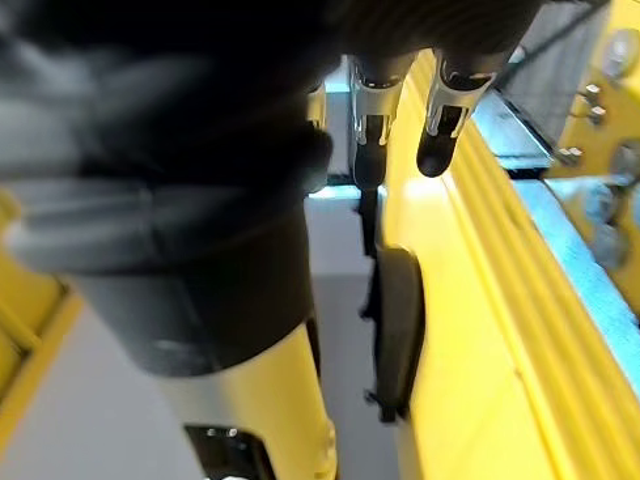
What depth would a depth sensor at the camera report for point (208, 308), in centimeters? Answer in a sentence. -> The depth is 8.1 cm.
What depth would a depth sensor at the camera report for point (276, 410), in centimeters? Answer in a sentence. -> The depth is 10.8 cm.
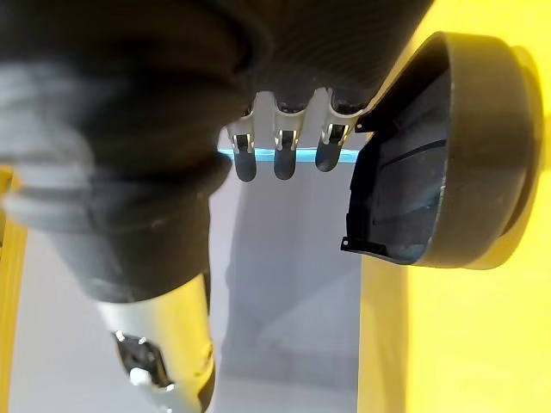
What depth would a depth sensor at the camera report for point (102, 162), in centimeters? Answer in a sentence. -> The depth is 5.0 cm.
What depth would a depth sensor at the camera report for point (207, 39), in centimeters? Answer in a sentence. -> The depth is 4.3 cm.
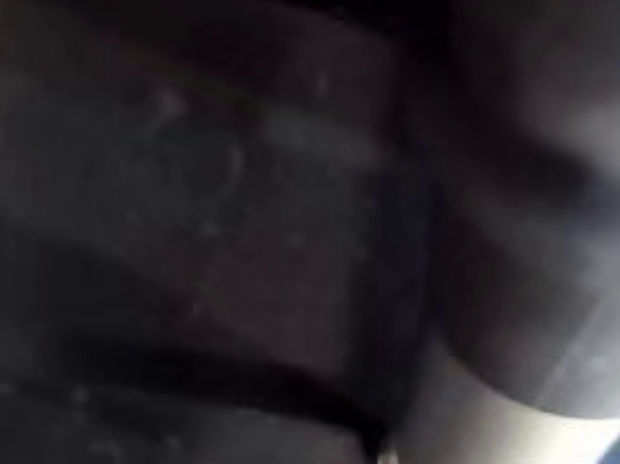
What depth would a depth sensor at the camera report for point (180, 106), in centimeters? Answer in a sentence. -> The depth is 12.1 cm.
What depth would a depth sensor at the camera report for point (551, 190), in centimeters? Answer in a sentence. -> The depth is 6.3 cm.
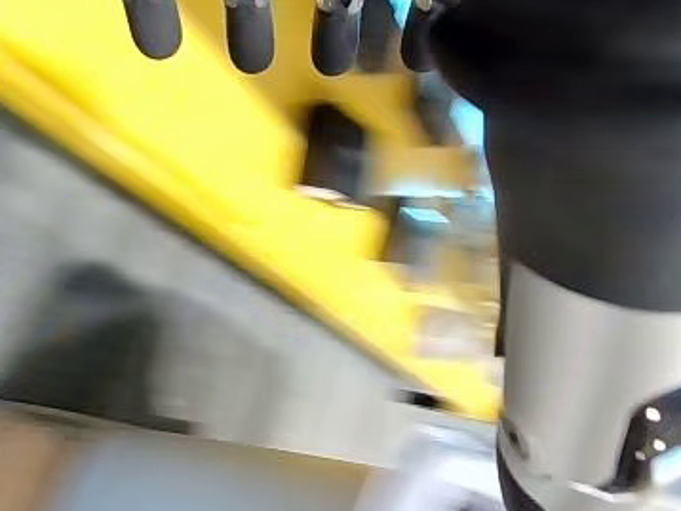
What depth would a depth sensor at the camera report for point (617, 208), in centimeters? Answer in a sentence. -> The depth is 7.8 cm.
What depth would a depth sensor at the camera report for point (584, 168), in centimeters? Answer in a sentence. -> The depth is 7.6 cm.
